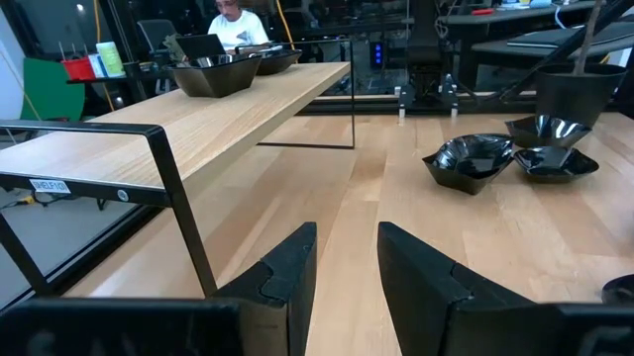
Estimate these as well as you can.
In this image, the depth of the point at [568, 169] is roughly thirty-nine centimetres.
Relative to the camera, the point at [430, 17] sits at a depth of fifty-nine centimetres.
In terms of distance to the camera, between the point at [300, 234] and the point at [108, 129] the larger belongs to the point at [108, 129].
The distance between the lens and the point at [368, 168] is forty-nine centimetres.
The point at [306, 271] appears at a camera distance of eight centimetres.
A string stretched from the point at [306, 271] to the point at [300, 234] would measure two centimetres.
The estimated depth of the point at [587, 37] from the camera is forty-six centimetres.
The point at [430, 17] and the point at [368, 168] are thirty-three centimetres apart.
